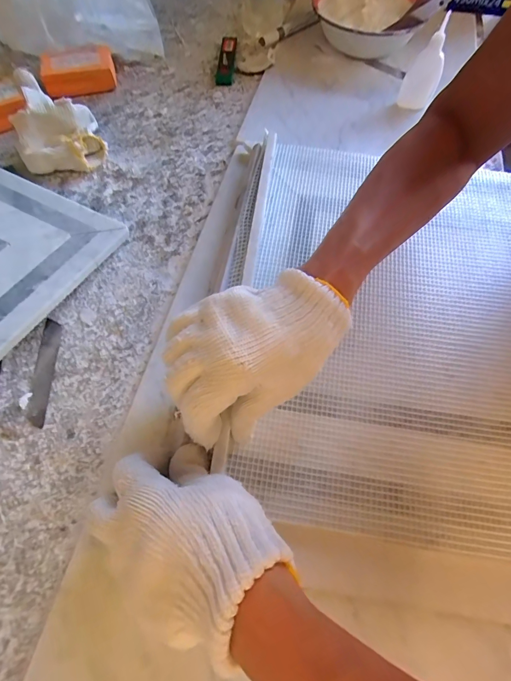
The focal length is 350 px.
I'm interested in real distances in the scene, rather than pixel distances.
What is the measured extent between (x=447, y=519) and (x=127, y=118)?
57.3 centimetres

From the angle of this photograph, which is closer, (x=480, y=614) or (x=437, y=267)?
(x=480, y=614)

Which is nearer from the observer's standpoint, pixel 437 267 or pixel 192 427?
pixel 192 427

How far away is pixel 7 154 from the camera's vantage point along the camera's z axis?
1.465 ft

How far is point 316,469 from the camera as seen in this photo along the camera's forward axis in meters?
0.262

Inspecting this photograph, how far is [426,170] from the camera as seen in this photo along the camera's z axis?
266 mm

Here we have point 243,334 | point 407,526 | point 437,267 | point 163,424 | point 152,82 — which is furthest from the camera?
point 152,82

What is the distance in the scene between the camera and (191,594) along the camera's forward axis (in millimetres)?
170

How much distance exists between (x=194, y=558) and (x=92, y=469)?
148mm

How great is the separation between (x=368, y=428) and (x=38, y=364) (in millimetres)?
294

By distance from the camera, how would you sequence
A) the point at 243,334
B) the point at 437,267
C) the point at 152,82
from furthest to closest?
the point at 152,82 > the point at 437,267 > the point at 243,334

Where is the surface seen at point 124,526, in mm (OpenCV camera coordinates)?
(-73, 104, 195)

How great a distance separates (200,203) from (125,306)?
15.4 centimetres

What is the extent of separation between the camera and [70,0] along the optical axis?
46.1 cm

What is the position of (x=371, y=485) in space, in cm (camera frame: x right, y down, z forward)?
(8.6, 10.7, 25.8)

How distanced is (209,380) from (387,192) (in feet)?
0.648

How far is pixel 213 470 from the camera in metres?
0.240

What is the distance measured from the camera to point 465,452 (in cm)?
26.9

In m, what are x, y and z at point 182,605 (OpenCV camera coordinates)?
(-0.037, 0.133, 0.176)

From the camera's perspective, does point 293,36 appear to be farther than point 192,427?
Yes

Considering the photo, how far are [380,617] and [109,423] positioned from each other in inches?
9.64

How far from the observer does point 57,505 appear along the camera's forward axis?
10.63 inches

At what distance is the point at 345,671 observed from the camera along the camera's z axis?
0.132 metres
